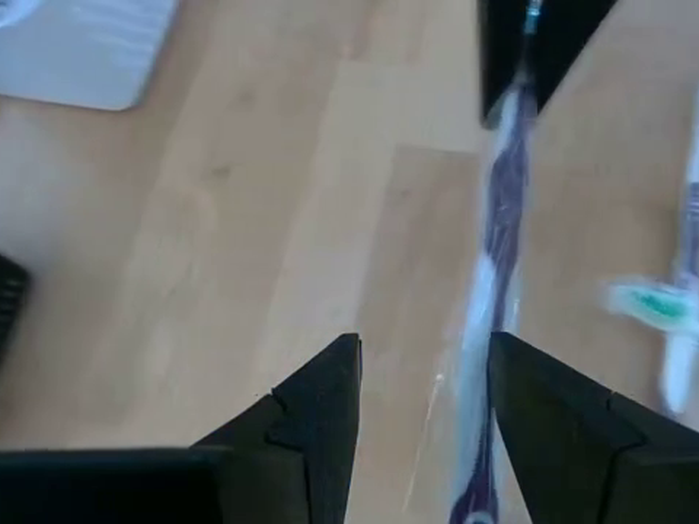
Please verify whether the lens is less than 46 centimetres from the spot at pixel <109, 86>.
yes
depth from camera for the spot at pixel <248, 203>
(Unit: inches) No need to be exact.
11
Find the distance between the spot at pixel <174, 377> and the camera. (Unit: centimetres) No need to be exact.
25
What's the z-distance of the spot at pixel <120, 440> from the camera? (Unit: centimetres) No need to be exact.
25
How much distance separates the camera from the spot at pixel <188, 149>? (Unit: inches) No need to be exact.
11
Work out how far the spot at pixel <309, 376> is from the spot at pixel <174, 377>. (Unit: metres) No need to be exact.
0.20
